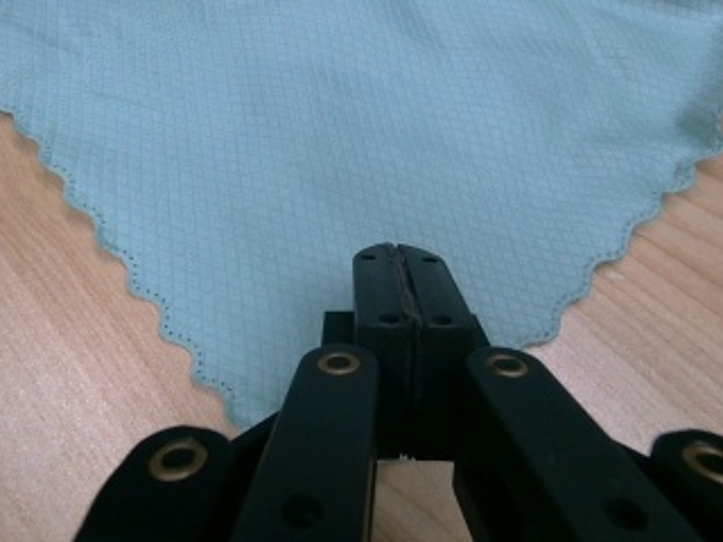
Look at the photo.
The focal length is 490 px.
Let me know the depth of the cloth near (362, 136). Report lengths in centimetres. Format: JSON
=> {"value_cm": 13.3}
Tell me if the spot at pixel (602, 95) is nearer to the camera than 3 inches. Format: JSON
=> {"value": false}
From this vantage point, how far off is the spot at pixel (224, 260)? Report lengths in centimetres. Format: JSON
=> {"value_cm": 11.7}
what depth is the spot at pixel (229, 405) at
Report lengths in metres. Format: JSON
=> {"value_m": 0.104}
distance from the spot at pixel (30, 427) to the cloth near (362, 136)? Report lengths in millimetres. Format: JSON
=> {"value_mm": 103}
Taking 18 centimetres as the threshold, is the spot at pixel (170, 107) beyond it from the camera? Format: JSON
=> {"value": false}
